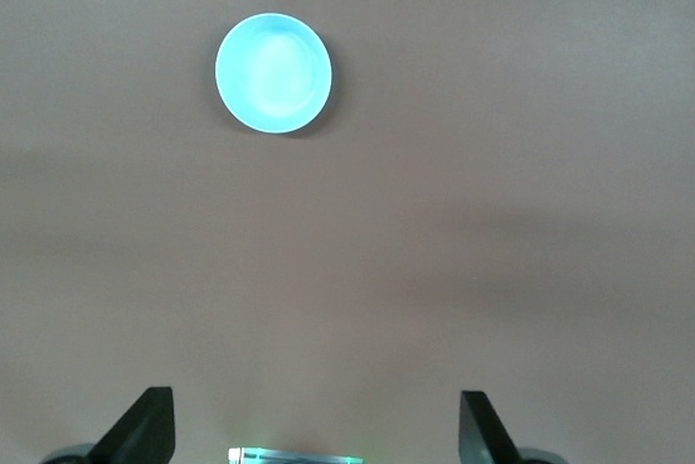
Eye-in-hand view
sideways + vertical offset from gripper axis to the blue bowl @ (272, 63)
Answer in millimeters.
75 mm left and 192 mm up.

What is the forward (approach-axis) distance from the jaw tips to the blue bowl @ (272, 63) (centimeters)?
Approx. 39.9 cm.

